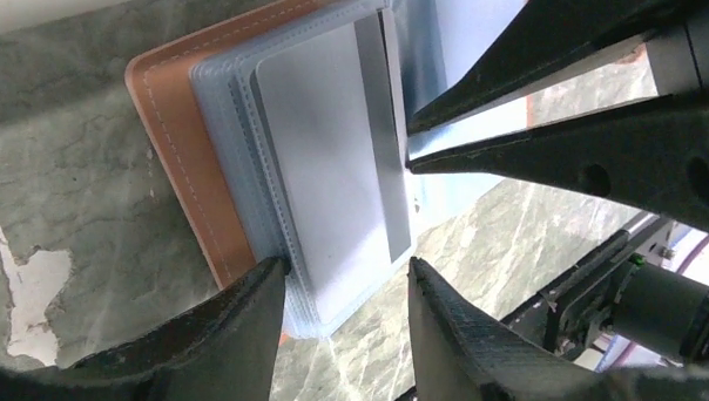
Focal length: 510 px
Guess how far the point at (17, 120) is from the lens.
4.2 inches.

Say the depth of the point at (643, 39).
4.5 inches.

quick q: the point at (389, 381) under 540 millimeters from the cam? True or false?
True.

